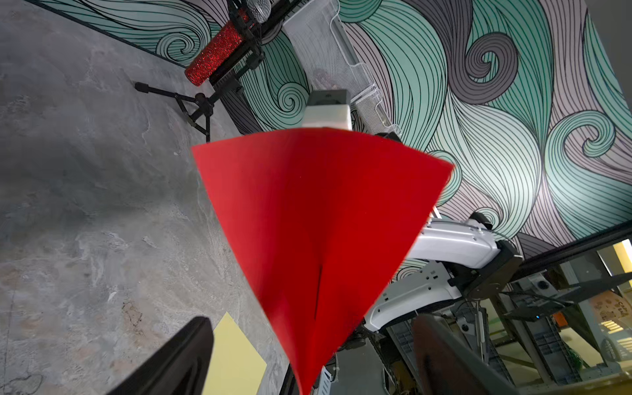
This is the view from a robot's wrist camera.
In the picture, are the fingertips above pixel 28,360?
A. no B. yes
B
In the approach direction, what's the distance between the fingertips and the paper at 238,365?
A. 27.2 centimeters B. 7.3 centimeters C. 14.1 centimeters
C
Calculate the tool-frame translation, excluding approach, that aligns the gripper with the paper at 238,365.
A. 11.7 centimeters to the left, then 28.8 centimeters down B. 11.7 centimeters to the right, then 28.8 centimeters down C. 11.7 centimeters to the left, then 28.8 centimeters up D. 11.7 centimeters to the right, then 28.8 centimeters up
A
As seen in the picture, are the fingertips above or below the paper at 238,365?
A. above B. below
A
